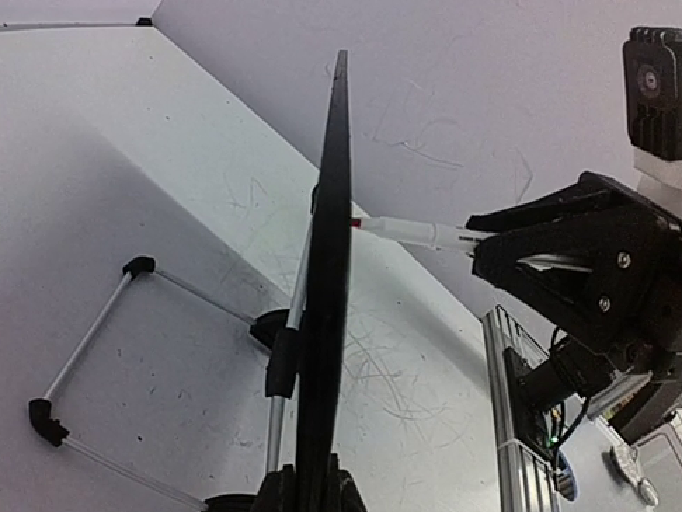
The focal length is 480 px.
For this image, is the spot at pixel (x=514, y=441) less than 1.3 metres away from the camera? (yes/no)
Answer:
Yes.
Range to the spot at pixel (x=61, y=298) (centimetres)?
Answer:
25.7 centimetres.
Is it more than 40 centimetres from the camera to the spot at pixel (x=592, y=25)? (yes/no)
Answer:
Yes.
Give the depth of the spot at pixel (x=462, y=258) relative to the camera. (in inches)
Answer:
28.6 inches.
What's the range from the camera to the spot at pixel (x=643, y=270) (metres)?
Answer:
0.172 metres.
